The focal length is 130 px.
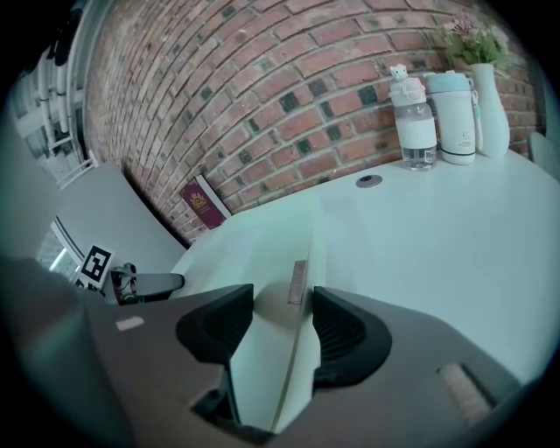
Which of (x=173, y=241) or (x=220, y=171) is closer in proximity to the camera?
(x=220, y=171)

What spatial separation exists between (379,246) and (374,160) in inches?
10.34

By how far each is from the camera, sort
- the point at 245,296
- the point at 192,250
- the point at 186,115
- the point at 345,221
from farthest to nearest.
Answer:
the point at 192,250
the point at 186,115
the point at 345,221
the point at 245,296

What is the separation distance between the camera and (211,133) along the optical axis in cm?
33.7

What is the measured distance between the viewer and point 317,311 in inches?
3.30

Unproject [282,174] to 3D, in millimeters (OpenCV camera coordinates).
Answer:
(1, -139, 380)

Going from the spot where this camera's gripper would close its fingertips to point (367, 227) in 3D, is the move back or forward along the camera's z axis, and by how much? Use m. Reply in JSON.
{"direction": "forward", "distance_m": 0.063}

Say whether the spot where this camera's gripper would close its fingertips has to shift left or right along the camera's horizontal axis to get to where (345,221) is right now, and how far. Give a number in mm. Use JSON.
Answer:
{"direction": "right", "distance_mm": 110}

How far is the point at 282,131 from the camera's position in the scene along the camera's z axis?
11.86 inches

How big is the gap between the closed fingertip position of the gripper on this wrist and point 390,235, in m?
0.153

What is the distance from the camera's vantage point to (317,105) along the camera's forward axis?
241mm

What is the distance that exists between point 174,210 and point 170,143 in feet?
1.371

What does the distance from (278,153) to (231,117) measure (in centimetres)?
17.0

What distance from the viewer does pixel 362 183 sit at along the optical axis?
253mm

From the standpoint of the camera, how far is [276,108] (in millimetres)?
265

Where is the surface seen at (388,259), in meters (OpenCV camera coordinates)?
(0.119, 0.042, 0.121)

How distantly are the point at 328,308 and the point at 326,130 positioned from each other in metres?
0.349

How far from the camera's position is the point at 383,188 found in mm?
208

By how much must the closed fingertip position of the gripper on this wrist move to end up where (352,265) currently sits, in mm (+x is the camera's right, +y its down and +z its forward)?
(90, -1, 35)

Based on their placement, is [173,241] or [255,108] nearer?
[255,108]

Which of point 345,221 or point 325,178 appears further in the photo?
point 325,178

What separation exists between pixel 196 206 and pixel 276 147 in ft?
1.333

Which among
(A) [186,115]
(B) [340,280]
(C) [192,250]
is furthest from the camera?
(C) [192,250]

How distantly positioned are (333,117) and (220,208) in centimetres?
47.3

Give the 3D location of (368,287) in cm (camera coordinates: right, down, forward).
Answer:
(8.9, 6.8, 11.3)

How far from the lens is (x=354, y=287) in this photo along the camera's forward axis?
123 mm

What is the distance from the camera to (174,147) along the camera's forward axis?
1.277ft
